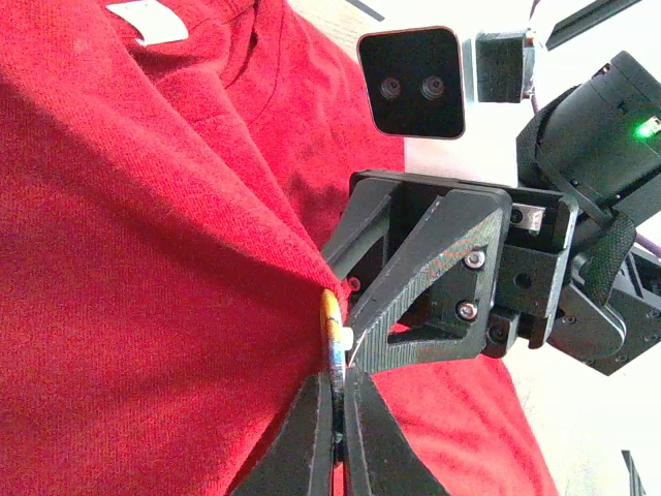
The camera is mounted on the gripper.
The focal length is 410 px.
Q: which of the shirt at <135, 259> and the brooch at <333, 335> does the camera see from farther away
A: the shirt
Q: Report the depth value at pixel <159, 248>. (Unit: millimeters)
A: 135 mm
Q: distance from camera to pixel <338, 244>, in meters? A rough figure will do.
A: 0.15 m
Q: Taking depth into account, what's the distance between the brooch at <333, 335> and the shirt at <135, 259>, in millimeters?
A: 81 mm
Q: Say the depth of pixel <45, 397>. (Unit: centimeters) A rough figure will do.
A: 11 cm
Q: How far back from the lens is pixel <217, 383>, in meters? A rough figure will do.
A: 0.14 m
